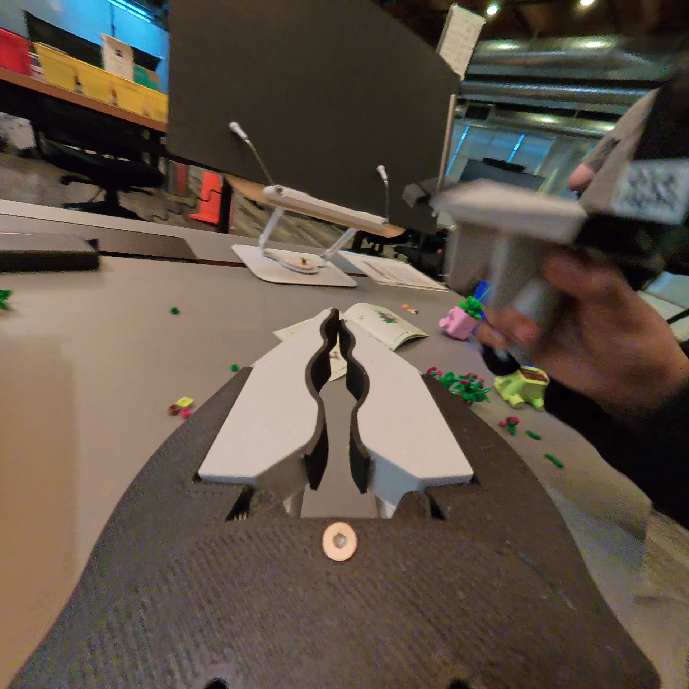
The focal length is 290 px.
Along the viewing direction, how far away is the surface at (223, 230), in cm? 197.7
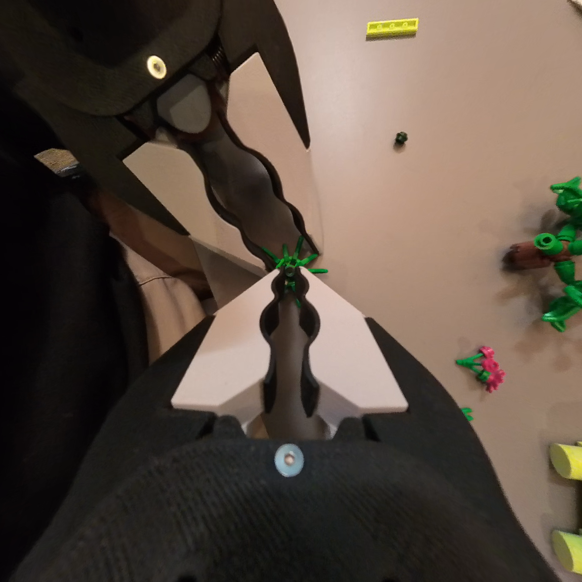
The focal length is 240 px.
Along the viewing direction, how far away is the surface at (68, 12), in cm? 7.5
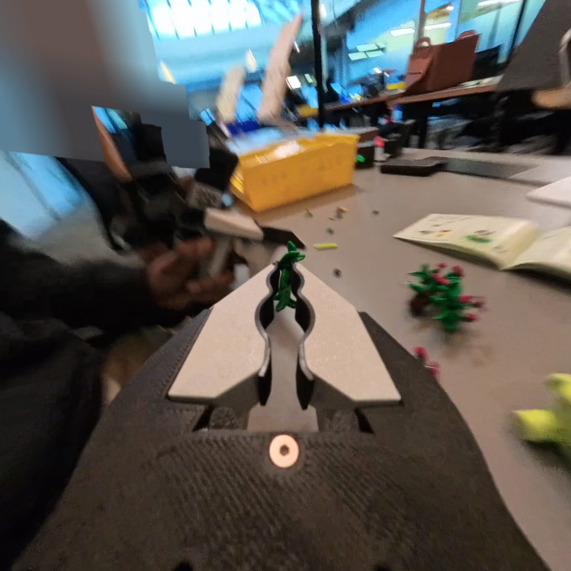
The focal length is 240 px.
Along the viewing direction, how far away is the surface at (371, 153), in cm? 67.7
